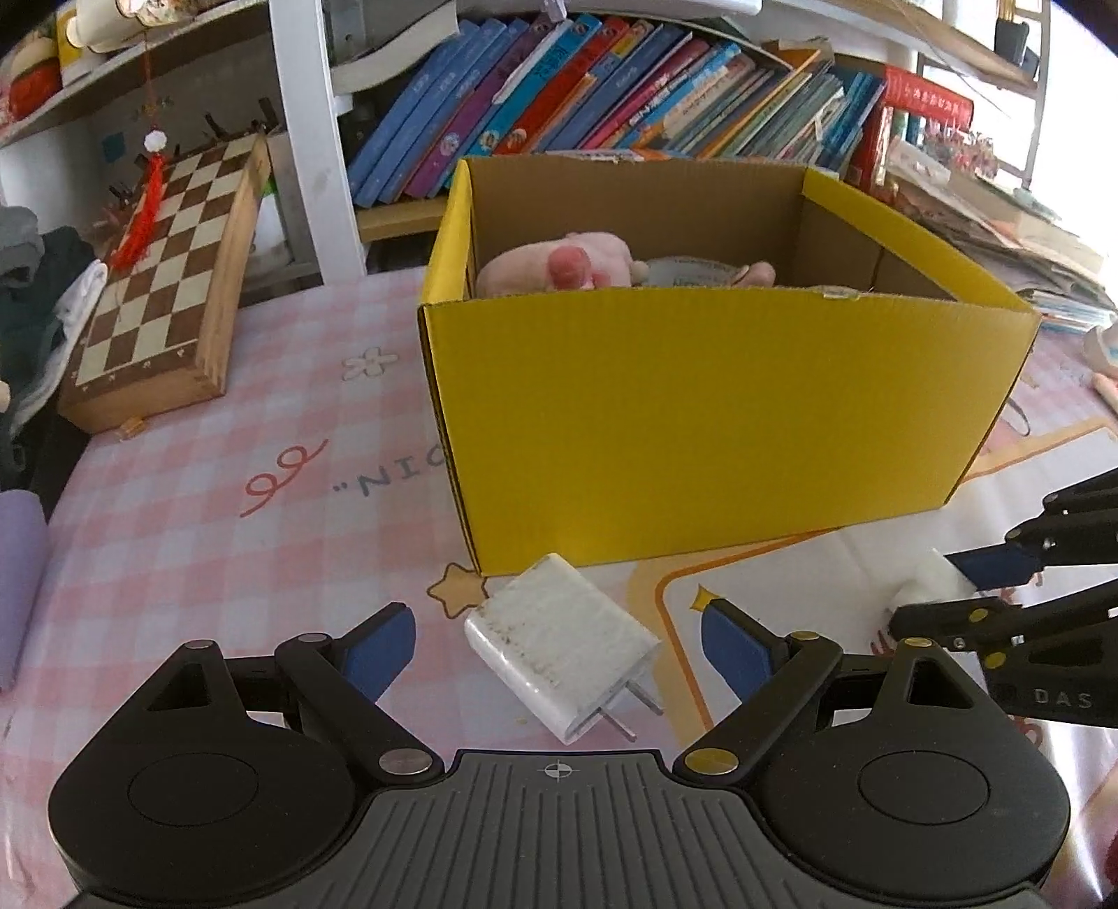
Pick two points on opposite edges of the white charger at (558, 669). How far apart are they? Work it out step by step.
Physical size: about 4.5 cm
Endpoints: (522, 703), (623, 608)
Apparent size = sqrt((623 - 522)^2 + (703 - 608)^2) = 139 px
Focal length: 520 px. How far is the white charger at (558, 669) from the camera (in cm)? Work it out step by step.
Distance = focal length * physical size / apparent size = 520 * 4.5 / 139 = 16.8 cm
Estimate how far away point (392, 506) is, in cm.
23.5
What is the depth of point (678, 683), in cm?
17.4
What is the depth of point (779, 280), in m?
0.34
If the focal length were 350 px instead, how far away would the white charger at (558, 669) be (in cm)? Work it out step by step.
Distance = focal length * physical size / apparent size = 350 * 4.5 / 139 = 11.3 cm
